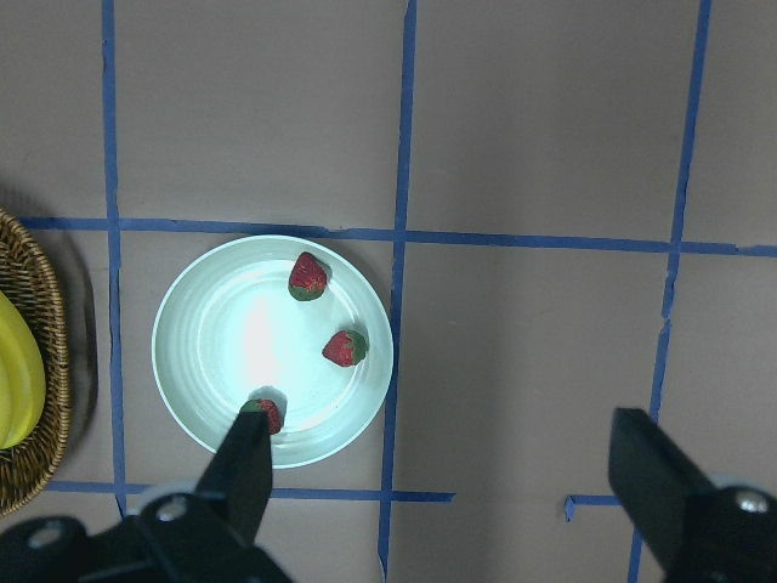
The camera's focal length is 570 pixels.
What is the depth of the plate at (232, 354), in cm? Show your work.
True size ≈ 19.4 cm
Opposite edges: (155, 318), (388, 380)
Apparent size = √((388 - 155)² + (380 - 318)²) = 241 px
Distance from the camera = focal length · true size / apparent size = 570 · 19.4 / 241 = 45.9 cm
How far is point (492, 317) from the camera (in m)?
0.49
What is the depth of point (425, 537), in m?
0.52
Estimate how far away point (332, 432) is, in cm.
48.6
